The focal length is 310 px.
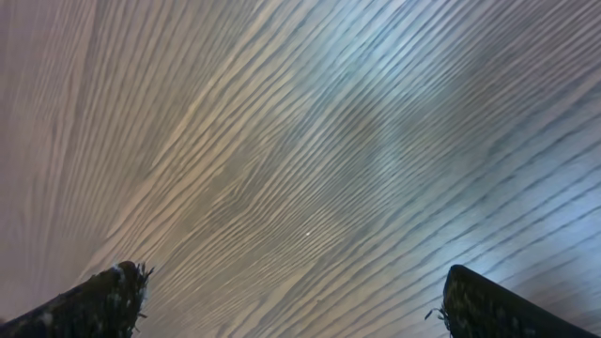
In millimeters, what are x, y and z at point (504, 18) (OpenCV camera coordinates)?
(108, -78, 157)

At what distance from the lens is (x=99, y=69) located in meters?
0.276

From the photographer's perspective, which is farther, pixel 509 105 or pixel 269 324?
pixel 269 324

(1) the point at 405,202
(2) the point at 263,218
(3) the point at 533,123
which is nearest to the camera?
(3) the point at 533,123

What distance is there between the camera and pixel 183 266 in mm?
319

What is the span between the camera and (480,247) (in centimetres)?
19.9

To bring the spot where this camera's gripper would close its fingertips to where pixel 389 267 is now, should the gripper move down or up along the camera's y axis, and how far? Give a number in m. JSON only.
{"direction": "down", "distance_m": 0.040}

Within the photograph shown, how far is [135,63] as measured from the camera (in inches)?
10.13

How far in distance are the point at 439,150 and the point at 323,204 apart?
3.54 inches

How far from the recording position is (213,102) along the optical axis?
0.790 feet

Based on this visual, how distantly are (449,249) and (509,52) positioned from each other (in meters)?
0.126

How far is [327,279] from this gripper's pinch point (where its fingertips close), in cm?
17.1

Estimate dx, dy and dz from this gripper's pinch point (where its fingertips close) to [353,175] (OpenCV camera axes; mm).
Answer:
(40, -30, 121)

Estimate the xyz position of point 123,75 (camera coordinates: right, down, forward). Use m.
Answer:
(-0.154, -0.081, 0.267)

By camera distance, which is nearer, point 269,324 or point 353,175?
point 353,175

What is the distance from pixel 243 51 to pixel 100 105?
0.168 metres

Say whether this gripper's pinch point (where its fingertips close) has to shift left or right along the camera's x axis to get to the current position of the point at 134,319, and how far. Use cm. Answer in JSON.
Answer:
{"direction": "left", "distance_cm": 4.9}

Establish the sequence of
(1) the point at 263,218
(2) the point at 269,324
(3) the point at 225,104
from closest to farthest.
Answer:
(3) the point at 225,104
(1) the point at 263,218
(2) the point at 269,324

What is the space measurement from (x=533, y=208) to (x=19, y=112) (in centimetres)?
49.2

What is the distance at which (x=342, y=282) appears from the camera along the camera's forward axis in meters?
0.249

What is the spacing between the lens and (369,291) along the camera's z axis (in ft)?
0.795

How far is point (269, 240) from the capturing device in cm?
26.4

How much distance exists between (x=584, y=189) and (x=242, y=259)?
0.251m

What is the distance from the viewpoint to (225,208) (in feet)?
0.888

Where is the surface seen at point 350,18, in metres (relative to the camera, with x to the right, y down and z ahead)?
(0.032, -0.091, 0.185)

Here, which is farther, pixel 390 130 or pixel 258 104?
pixel 258 104

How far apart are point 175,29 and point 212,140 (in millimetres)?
89
